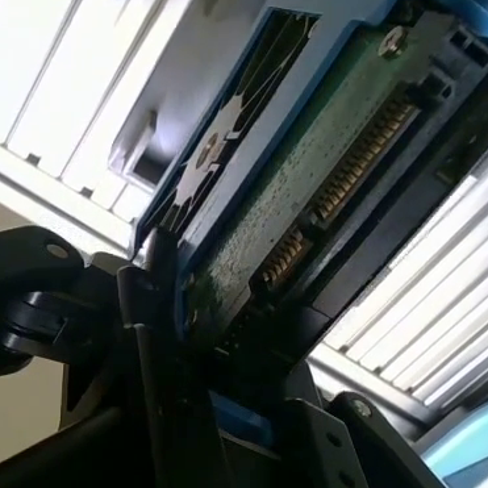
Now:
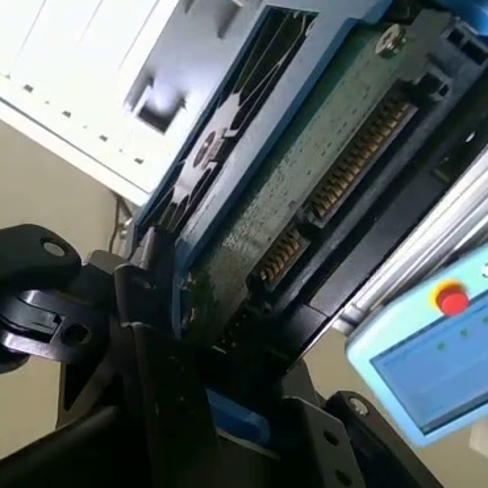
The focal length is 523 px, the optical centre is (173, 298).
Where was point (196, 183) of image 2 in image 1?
moved
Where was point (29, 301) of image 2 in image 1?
moved
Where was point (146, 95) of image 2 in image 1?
[147, 137]
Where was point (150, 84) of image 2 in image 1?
[152, 122]
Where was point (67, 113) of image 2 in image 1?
[35, 158]
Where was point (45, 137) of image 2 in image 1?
[5, 190]
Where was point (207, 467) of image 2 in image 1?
on the gripper
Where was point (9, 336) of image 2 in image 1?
moved
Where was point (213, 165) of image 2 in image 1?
moved
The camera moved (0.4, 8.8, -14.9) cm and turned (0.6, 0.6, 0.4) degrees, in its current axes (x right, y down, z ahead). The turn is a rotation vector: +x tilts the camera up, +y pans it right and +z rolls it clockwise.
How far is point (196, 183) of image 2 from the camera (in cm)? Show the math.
Match in image 1: it moved, so can't triangulate
Depth: about 15.5 cm
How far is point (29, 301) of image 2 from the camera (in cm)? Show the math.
Match in image 1: it moved, so can't triangulate
Depth: about 10.5 cm
